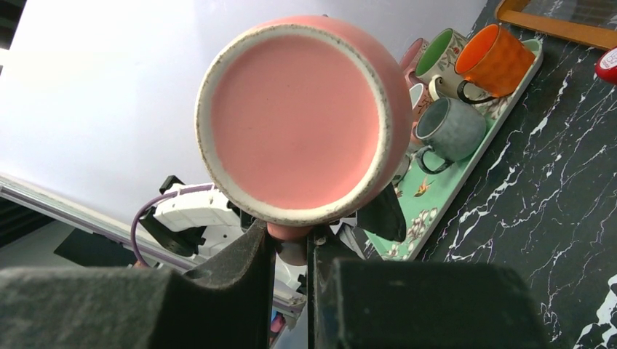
How wide is the mug near [450, 127] where the fingers would close on it?
11.8 centimeters
Estimate the distance from the camera to the mug near [450, 127].
48.5 centimeters
